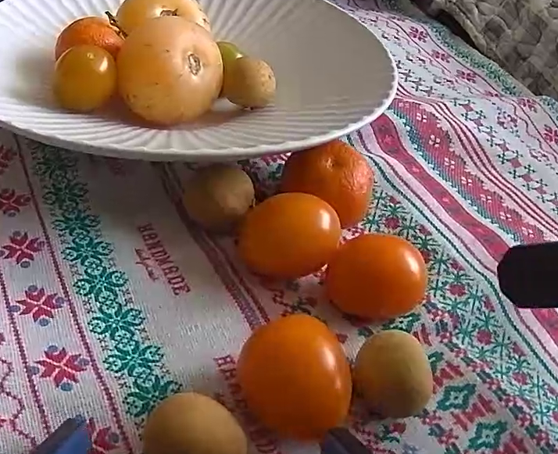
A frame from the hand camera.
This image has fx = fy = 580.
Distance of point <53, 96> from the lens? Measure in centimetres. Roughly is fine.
25 centimetres
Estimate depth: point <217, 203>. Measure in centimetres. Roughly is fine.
22 centimetres
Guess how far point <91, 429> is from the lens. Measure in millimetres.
157 millimetres
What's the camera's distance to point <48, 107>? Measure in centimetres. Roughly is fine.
24 centimetres
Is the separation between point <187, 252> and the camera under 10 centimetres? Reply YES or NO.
NO
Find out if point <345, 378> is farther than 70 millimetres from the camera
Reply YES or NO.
YES
